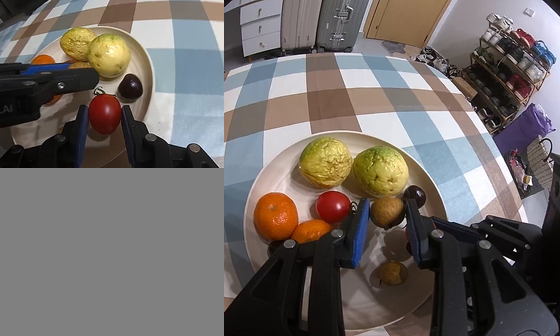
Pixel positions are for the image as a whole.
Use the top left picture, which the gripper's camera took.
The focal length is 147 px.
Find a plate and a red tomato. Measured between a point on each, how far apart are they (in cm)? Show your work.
Plate: at (147, 62), depth ≈ 14.7 cm
Red tomato: at (105, 114), depth ≈ 11.2 cm
Gap across the image ≈ 6.3 cm
Depth gap = 14.7 − 11.2 = 3.5 cm
Total distance = √(gap across the image² + depth gap²) = √(6.3² + 3.5²) = 7.2 cm
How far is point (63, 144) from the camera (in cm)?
7.2
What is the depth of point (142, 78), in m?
0.157
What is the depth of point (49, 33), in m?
0.314
